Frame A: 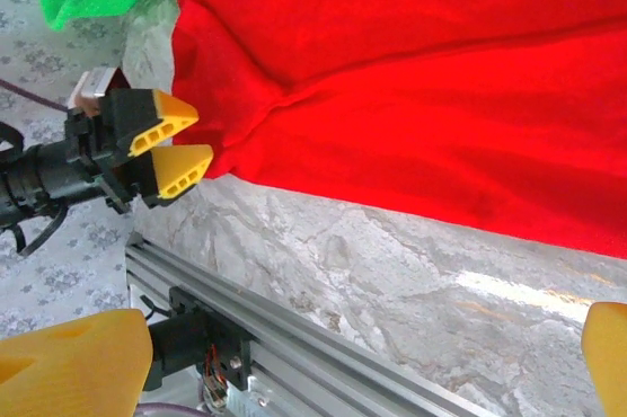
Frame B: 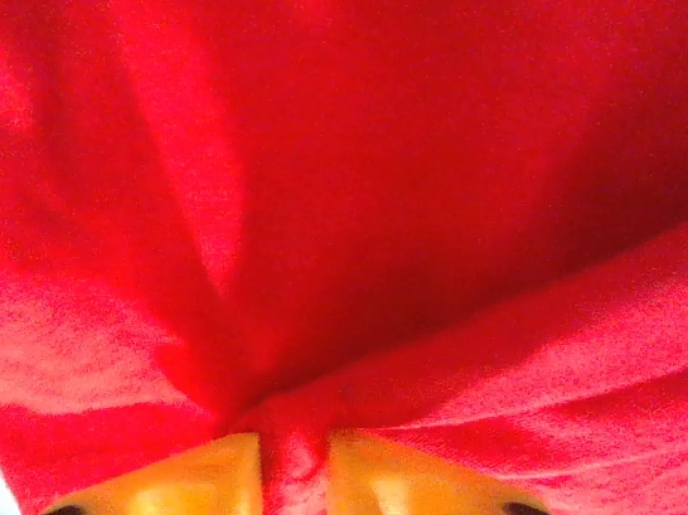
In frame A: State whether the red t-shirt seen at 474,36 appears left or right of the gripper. right
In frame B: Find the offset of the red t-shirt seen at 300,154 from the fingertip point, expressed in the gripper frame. right: 0 millimetres / up: 58 millimetres / back: 4 millimetres
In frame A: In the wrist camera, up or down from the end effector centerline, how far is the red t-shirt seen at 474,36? up: 29 millimetres
